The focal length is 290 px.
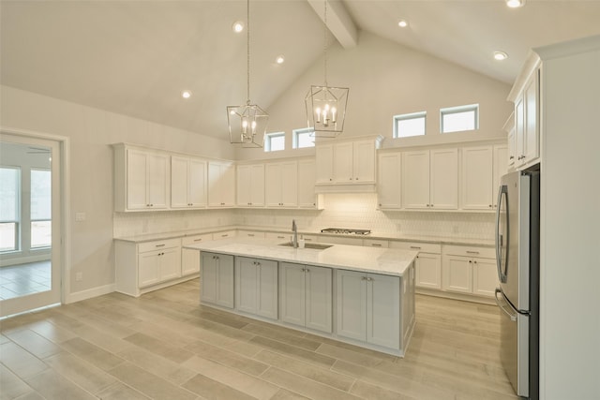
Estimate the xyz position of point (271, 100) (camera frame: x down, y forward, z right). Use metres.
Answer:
(-2.33, 6.76, -0.67)

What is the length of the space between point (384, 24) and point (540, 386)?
5053mm

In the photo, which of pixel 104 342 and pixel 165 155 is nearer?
pixel 104 342

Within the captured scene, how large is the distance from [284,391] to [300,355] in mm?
533

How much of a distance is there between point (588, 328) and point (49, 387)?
157 inches

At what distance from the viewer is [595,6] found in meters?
2.21

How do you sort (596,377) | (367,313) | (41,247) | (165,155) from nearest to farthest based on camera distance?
(596,377) → (367,313) → (41,247) → (165,155)

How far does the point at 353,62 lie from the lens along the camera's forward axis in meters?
5.80

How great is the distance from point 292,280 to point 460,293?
2774 millimetres

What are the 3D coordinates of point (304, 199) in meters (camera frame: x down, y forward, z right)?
(-0.02, 6.11, 0.09)

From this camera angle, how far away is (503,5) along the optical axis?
271 centimetres

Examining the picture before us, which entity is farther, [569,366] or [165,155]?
[165,155]

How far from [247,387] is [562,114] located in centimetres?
302

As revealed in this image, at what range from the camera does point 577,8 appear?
231 cm

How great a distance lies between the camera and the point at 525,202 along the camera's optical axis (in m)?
2.10

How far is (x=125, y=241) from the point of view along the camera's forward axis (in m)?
4.73

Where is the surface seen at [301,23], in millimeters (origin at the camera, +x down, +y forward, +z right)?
(-3213, 5262, 26)

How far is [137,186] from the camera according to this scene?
194 inches

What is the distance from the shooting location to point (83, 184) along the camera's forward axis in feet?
14.8

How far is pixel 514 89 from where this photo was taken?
2652 mm

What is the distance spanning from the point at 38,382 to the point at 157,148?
151 inches

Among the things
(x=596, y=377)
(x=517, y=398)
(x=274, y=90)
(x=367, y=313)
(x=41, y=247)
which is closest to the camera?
(x=596, y=377)

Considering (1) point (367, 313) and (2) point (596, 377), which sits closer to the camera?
(2) point (596, 377)
